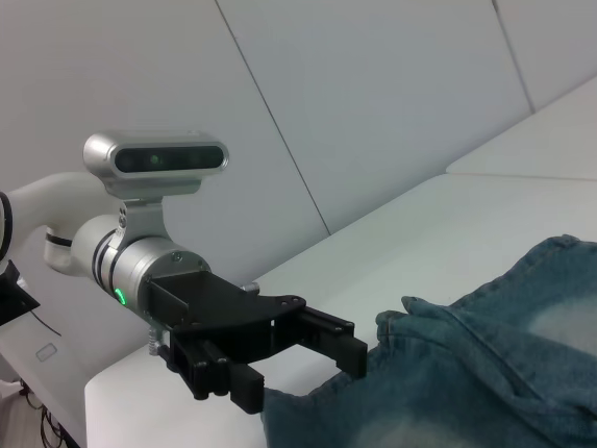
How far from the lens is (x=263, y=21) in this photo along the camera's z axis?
0.884 meters

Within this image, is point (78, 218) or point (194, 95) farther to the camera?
point (194, 95)

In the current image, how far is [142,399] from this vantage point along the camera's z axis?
711mm

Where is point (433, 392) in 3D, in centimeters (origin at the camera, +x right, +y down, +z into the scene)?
(9.7, 12.0, 45.1)

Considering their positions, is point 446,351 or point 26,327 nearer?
point 446,351

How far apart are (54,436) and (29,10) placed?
1.442m

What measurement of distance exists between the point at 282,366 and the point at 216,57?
45.6cm

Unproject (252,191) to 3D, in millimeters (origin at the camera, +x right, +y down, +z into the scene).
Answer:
(-67, -48, 926)

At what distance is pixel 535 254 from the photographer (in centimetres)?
56.6

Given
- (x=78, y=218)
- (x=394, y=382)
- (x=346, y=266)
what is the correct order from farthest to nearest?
(x=346, y=266) > (x=78, y=218) > (x=394, y=382)

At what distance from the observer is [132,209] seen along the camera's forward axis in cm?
46.7

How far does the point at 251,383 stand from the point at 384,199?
0.714 meters

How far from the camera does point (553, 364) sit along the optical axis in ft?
1.273

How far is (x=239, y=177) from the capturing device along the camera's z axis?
91.6cm

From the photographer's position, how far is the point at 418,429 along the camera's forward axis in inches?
16.75

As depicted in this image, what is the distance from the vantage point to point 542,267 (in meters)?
0.547

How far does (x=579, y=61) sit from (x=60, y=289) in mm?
888

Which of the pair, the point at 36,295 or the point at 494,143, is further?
the point at 494,143

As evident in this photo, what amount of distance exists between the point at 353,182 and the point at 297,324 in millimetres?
607

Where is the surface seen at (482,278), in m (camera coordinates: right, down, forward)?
(0.175, 0.052, 0.599)

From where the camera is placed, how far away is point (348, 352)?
0.360m

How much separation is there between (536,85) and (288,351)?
0.665m

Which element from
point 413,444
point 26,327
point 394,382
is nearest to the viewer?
point 413,444
